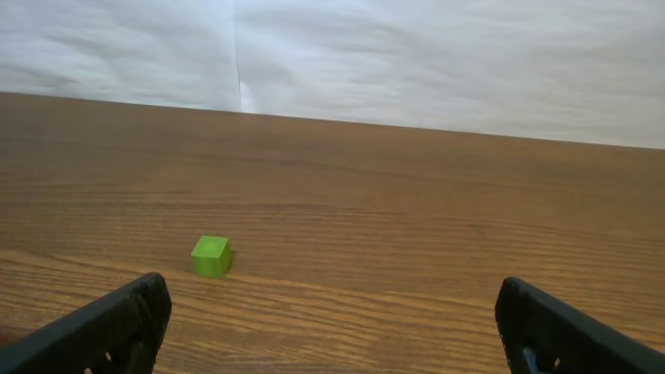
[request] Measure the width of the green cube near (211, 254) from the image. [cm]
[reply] Approx. 3.5 centimeters.
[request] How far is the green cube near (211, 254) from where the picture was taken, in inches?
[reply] Approx. 12.2 inches.
